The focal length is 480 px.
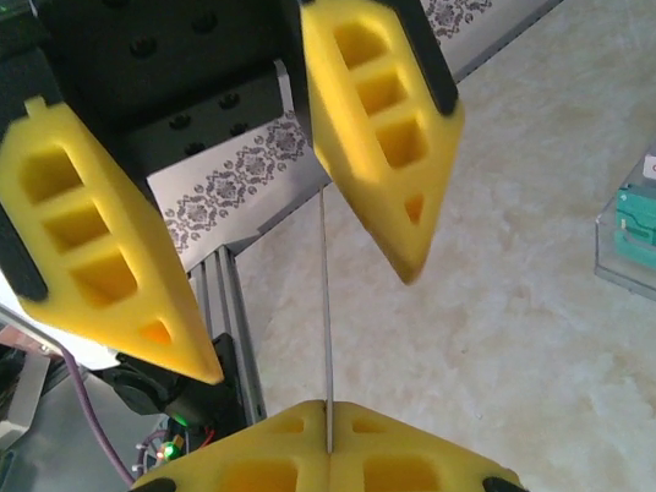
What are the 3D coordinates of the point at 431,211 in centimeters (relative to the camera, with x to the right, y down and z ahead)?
(2.3, -0.8, 10.5)

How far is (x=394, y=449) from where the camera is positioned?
7.2 cm

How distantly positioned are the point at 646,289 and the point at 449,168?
1.030 ft

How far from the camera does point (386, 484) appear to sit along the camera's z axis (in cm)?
7.2

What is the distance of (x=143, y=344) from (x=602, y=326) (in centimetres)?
34.3

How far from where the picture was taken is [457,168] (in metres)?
0.563

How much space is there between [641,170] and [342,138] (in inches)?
12.65

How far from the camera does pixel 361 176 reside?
111mm

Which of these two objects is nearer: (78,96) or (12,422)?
(78,96)

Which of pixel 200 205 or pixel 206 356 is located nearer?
pixel 206 356

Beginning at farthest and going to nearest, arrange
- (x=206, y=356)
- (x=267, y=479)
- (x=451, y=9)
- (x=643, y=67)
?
1. (x=451, y=9)
2. (x=643, y=67)
3. (x=206, y=356)
4. (x=267, y=479)

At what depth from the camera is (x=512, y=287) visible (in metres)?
0.412

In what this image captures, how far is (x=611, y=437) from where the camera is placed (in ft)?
0.973

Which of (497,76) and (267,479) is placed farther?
(497,76)

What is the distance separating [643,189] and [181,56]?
32.8 centimetres

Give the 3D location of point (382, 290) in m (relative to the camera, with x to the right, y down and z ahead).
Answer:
(0.056, 0.046, 0.500)

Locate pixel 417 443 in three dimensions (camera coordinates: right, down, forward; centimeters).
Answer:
(1.4, 3.0, 7.3)

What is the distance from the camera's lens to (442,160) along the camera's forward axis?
105 millimetres

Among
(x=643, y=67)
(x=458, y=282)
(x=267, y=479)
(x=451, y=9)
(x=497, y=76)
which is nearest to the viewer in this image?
(x=267, y=479)

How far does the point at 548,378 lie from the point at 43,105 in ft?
1.146

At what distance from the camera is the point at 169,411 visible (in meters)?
0.473

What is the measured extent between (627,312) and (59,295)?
0.365m

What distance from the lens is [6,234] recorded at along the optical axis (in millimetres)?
92
